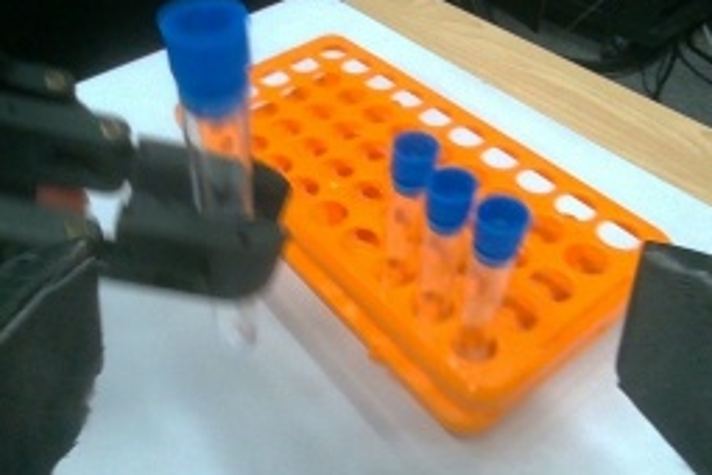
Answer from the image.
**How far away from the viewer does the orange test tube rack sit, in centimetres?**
34.4 cm

